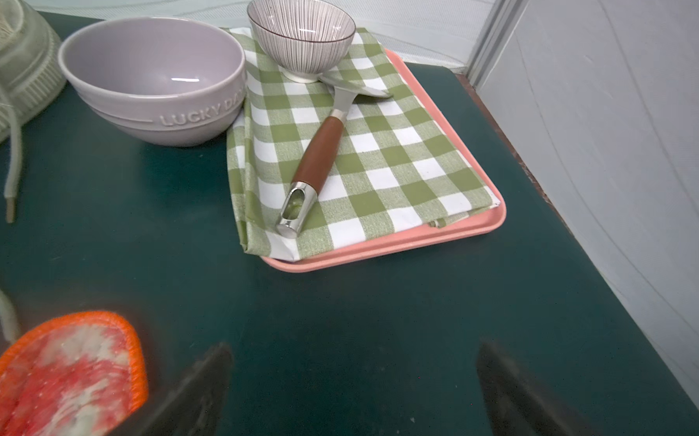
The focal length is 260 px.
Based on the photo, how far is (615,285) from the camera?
29.4 cm

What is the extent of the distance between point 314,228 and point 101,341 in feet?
0.438

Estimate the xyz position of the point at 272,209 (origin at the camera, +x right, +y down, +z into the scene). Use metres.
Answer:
(-0.060, -0.007, 0.204)

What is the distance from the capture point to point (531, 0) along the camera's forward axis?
374mm

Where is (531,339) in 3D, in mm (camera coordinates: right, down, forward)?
(138, 86, 203)

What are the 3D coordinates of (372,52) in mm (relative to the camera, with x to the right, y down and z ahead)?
(33, -227, 378)

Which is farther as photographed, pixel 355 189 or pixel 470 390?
pixel 355 189

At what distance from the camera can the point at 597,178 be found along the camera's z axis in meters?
0.300

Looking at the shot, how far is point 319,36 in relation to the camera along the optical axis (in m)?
0.339

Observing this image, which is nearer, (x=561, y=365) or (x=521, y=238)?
(x=561, y=365)

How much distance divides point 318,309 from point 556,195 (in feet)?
1.146

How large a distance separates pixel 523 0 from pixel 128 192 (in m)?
0.545

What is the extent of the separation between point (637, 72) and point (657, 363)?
257 millimetres

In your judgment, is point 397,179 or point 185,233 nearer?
point 185,233

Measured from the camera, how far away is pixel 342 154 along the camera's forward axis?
260 millimetres

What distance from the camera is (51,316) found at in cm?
14.5

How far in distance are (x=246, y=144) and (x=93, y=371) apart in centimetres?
15.7

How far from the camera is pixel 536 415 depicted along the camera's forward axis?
0.072 meters

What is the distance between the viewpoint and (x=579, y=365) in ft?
0.656

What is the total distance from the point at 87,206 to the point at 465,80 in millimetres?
541

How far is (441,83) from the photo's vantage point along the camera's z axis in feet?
1.410

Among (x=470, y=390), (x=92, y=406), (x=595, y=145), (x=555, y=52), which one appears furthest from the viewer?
(x=555, y=52)

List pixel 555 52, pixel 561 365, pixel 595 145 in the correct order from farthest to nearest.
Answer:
pixel 555 52 → pixel 595 145 → pixel 561 365
